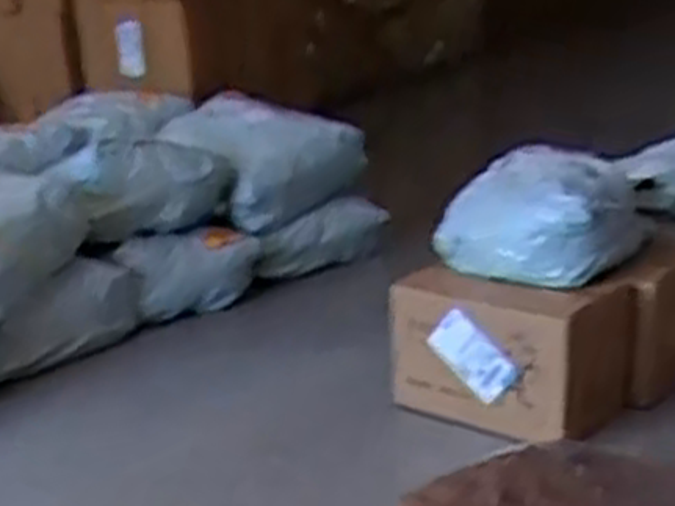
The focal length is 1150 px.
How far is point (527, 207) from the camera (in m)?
1.544
